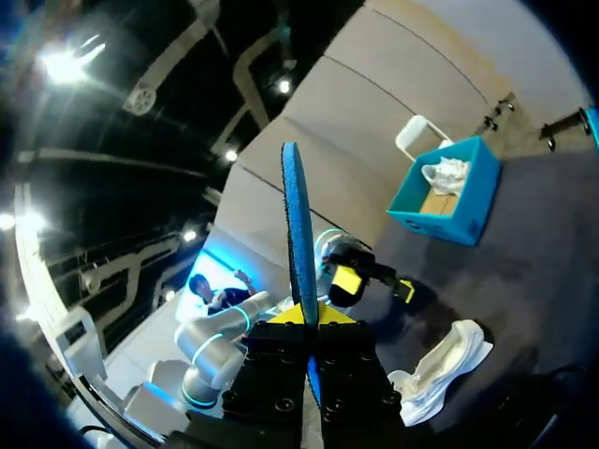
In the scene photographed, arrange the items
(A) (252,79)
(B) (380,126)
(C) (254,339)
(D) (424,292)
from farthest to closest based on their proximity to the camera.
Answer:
(A) (252,79) > (B) (380,126) > (D) (424,292) > (C) (254,339)

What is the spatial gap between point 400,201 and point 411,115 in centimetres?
149.1

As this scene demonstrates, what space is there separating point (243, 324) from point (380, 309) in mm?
479

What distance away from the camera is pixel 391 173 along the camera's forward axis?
189.8 cm

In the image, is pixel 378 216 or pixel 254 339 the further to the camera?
pixel 378 216

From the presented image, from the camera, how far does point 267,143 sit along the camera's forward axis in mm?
1681

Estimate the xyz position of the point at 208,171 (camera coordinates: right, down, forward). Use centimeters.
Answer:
(-278.6, -155.9, 456.3)

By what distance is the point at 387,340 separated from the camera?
1.711ft

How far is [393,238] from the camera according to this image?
2.812 feet

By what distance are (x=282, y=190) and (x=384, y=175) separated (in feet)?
3.521

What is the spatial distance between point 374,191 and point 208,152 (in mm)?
4427

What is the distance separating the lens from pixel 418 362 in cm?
36.4

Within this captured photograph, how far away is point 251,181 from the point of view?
1.648 m

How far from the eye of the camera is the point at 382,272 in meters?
0.330

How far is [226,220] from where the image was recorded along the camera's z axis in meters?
1.946

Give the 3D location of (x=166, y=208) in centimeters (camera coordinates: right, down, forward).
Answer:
(-372.7, -55.8, 397.5)

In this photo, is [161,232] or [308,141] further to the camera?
[161,232]

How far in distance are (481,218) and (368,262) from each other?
15.09 inches

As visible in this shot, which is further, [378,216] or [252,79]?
[252,79]

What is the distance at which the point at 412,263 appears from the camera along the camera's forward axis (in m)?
0.641

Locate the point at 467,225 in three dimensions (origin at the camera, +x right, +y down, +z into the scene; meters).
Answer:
(0.398, -0.011, 0.393)

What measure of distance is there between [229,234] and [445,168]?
2047mm

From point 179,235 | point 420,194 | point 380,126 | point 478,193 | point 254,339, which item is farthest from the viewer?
point 179,235
